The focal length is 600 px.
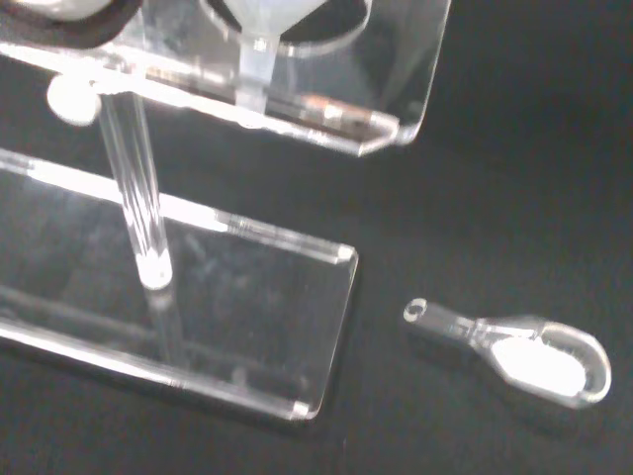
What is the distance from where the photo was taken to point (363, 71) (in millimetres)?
151

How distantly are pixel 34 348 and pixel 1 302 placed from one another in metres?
0.031

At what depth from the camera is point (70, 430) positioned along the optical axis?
273 mm

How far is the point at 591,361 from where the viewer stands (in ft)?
1.026

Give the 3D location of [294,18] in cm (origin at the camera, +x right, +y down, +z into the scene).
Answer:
(-0.6, -5.0, 13.8)

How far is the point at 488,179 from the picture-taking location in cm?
38.3

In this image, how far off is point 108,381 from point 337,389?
109mm

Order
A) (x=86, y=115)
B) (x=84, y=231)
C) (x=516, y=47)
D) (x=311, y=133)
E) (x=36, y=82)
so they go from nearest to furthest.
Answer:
(x=311, y=133)
(x=86, y=115)
(x=84, y=231)
(x=36, y=82)
(x=516, y=47)

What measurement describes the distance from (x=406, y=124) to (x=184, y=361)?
19.4 cm

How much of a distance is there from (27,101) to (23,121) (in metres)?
0.016

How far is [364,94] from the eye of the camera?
148 mm

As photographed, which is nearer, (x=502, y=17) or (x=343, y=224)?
(x=343, y=224)

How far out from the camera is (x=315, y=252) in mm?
337

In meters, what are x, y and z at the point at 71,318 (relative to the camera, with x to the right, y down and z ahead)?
(-0.122, 0.039, 0.300)

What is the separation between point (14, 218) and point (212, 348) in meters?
0.130

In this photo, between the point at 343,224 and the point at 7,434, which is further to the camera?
the point at 343,224

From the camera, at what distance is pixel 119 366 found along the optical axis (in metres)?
0.290

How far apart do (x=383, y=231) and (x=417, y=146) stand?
0.236 feet

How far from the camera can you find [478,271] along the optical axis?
345 mm

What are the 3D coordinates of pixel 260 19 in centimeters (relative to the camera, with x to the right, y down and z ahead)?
(-1.3, -5.0, 13.9)

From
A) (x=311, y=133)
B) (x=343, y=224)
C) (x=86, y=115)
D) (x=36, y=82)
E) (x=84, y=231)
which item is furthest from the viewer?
(x=36, y=82)

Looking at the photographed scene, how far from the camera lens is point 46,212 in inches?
12.97
